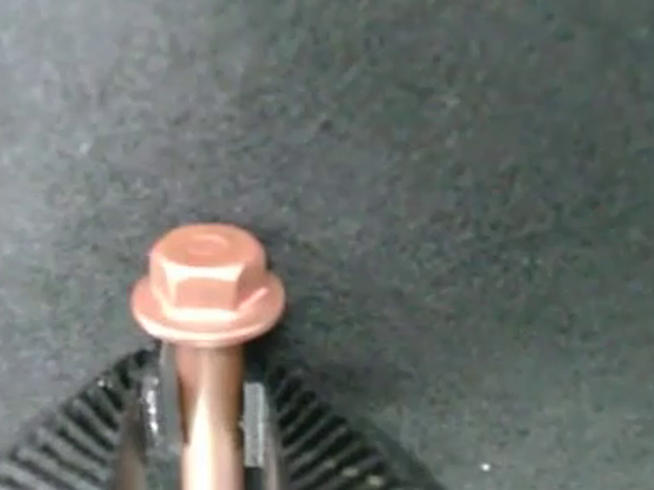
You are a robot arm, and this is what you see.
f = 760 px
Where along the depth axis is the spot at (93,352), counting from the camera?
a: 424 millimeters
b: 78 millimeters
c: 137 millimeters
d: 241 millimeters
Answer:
c: 137 millimeters
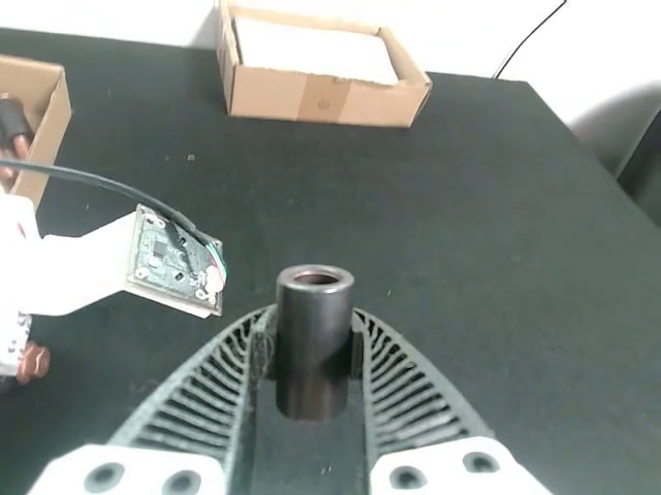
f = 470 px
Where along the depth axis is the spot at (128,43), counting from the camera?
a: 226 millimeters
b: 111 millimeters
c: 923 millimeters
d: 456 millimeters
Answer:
d: 456 millimeters
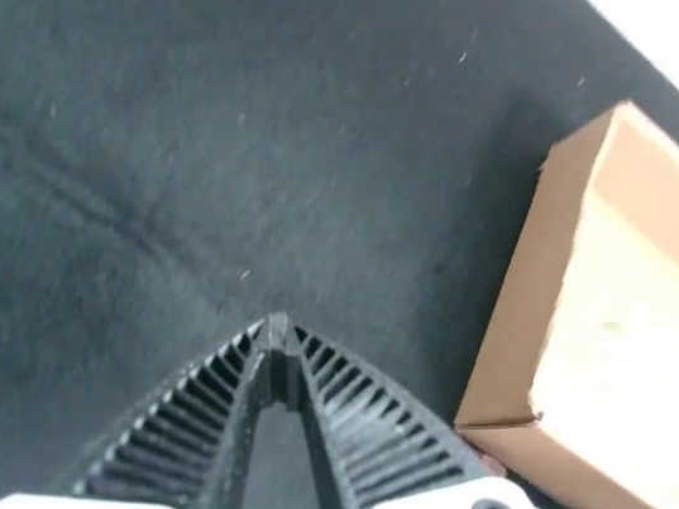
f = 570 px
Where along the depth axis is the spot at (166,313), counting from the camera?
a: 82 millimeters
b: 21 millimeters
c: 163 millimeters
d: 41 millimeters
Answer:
c: 163 millimeters
